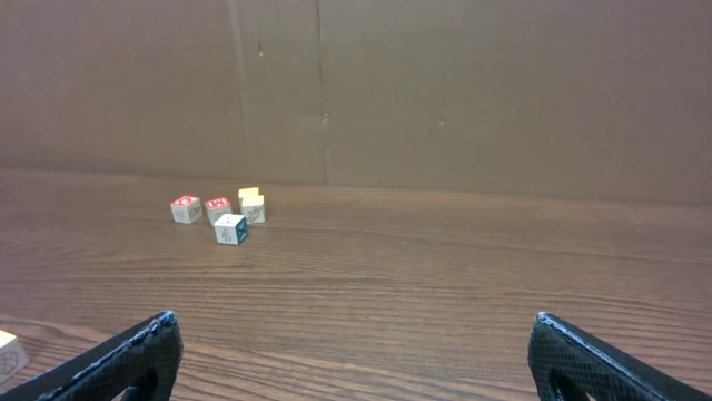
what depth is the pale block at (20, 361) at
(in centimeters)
30.9

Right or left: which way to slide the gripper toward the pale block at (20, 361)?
left

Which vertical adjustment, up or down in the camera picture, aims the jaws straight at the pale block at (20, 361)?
down

